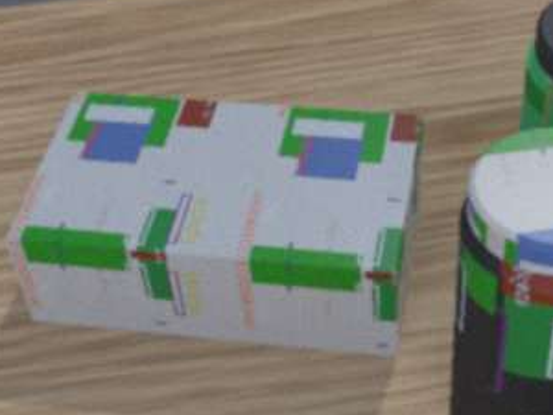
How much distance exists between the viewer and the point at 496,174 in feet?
1.321

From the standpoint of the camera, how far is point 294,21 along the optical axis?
718 millimetres

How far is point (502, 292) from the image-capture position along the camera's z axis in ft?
1.305

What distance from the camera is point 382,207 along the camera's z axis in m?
0.516

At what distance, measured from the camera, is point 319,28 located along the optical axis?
27.97 inches
